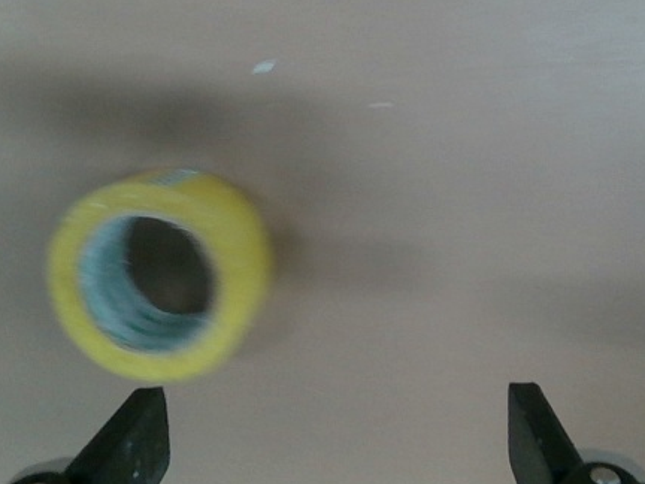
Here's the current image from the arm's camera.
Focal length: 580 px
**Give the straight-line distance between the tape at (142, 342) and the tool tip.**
19.9cm

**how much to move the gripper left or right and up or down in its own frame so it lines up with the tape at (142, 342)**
11.8cm to the left, then 4.6cm down

